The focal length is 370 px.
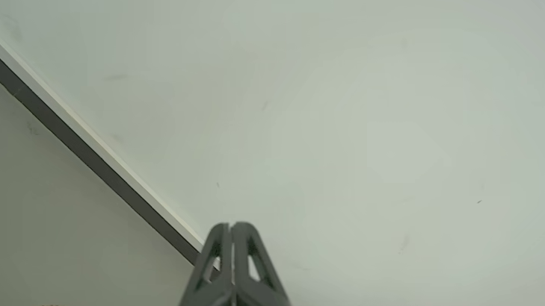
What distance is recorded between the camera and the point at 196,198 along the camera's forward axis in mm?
756

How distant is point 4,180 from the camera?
1.781 feet

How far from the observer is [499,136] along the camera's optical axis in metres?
0.691

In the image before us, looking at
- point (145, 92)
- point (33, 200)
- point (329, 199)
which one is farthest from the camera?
point (329, 199)

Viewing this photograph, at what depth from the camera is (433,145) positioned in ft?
2.297

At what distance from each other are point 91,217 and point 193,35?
383mm

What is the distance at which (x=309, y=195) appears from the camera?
0.749 meters

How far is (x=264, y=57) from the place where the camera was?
63.3 cm

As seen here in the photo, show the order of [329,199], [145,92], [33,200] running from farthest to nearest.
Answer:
1. [329,199]
2. [145,92]
3. [33,200]

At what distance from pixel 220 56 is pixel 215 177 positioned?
235 millimetres

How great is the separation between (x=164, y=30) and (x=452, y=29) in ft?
1.476

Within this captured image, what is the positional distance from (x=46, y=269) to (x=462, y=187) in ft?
2.490

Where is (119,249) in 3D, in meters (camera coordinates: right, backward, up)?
(-0.299, -0.672, -0.189)

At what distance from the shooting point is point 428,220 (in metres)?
0.772

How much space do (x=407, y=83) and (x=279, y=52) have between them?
0.217m

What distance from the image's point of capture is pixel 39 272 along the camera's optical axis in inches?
19.90

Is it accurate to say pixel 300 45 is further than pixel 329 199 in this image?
No

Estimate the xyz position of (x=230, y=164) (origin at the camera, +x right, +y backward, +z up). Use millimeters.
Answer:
(-82, -722, -23)

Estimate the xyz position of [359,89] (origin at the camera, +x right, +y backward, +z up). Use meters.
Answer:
(0.145, -0.657, 0.105)

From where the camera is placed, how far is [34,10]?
59.4 cm

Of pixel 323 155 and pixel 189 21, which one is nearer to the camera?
pixel 189 21

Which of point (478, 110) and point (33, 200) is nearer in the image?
point (33, 200)

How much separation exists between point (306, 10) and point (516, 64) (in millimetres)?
342
